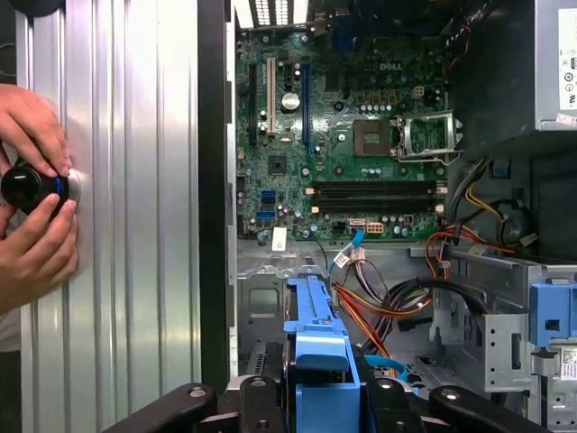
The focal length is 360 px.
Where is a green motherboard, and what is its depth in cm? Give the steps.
Pixel: (321, 175)
Edges: (342, 50), (342, 238)
Apparent size = 238 - 50 = 188 px
Physical size ~ 21.9 cm
Distance from the camera = focal length * physical size / apparent size = 360 * 21.9 / 188 = 41.9 cm
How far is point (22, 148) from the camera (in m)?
0.383
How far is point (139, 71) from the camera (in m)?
0.430
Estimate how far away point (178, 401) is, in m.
0.100
